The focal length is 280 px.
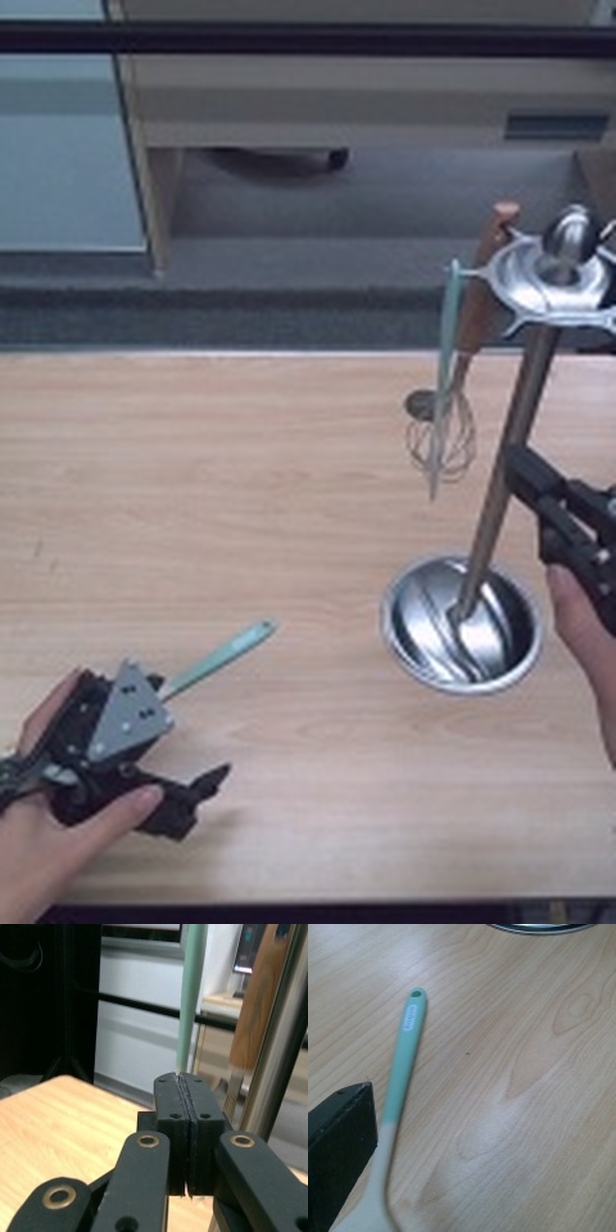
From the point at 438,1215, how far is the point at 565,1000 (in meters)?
0.16

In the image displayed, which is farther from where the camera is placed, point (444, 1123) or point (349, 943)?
point (349, 943)

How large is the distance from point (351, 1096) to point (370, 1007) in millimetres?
142

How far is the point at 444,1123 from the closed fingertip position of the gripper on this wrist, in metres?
0.05

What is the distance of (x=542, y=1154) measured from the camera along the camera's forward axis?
13.9 cm

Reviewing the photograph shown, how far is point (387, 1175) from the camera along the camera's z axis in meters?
0.14

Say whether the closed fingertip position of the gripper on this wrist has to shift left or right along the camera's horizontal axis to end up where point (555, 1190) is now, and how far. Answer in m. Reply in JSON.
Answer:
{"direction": "right", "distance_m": 0.031}

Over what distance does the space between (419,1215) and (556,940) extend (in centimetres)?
22.8

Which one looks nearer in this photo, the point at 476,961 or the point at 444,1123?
the point at 444,1123

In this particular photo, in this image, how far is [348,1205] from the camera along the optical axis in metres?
0.14

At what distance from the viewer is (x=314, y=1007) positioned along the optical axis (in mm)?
215

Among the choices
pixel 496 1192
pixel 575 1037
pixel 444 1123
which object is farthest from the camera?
pixel 575 1037

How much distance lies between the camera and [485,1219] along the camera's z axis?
126 millimetres

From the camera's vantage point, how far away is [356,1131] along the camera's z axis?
0.08 meters

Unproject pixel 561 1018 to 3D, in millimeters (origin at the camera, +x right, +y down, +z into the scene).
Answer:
(66, -40, 184)

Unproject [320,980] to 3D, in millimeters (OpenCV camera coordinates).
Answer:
(-118, -81, 231)

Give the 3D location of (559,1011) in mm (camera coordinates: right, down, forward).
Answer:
(66, -45, 187)

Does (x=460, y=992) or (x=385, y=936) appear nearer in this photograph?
(x=460, y=992)

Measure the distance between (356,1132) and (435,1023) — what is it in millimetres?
124

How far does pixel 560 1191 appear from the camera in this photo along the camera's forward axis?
0.422 ft

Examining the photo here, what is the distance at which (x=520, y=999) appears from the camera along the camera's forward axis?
197mm

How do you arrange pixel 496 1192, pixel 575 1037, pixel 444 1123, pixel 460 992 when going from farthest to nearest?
1. pixel 460 992
2. pixel 575 1037
3. pixel 444 1123
4. pixel 496 1192

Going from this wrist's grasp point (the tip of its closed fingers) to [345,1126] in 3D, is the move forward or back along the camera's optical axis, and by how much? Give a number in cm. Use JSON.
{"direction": "back", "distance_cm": 3.6}

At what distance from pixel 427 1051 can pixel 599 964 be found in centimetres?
14.7

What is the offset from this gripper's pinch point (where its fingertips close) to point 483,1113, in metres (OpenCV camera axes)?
(-0.001, 0.013, 0.042)

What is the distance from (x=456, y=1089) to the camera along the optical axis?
16.4 centimetres

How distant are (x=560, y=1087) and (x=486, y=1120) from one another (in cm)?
4.6
